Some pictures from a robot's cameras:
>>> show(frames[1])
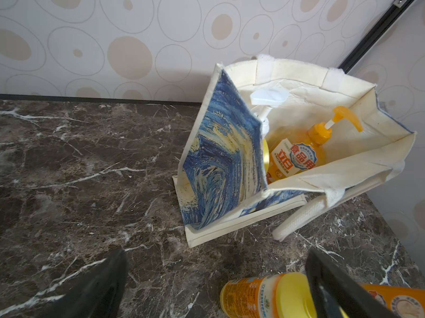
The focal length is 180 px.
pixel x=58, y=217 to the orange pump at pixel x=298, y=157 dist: 44.9 cm.
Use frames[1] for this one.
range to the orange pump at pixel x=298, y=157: 33.6 cm.
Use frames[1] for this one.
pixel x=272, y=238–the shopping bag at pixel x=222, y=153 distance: 28.8 cm.
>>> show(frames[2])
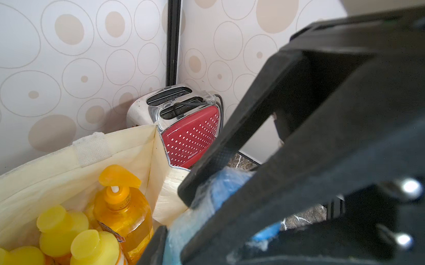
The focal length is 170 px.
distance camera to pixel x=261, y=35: 49.9 cm.
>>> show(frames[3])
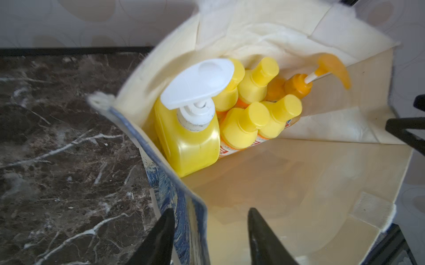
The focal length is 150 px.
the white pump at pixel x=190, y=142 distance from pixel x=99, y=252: 29.1 cm.
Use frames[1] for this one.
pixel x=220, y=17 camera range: 44.6 cm.
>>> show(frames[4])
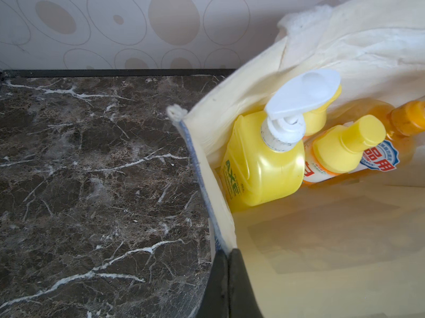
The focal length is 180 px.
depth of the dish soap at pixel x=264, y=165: 16.2 cm.
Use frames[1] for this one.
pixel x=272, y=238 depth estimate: 42.4 cm.
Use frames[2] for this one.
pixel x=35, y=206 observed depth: 21.0 cm.
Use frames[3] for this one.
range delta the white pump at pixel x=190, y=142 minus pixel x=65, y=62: -18.9 cm.
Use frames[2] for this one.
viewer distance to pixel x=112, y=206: 24.5 cm.
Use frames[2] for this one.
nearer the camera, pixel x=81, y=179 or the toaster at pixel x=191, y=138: Pixel x=81, y=179.
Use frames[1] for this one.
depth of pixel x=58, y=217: 32.3 cm.
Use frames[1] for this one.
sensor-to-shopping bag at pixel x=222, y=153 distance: 24.4 cm.
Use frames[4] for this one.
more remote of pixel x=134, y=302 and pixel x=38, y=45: Pixel x=38, y=45.
